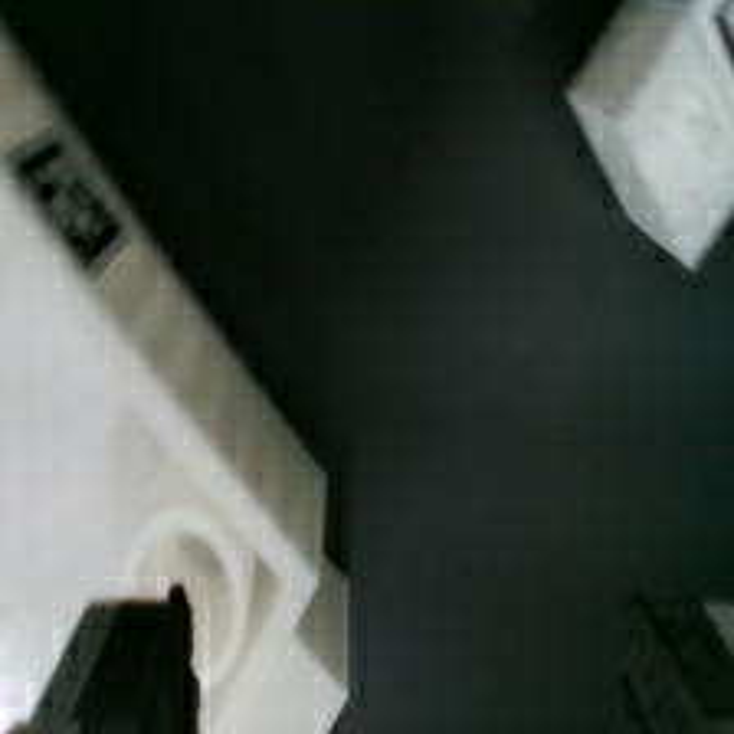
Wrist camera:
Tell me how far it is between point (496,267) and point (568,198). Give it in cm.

2.3 cm

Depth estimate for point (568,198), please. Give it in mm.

151 mm

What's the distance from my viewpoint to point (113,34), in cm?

13.6 cm

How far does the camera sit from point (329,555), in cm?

17.2 cm

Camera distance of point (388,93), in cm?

14.3 cm

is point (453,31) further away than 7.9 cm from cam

yes

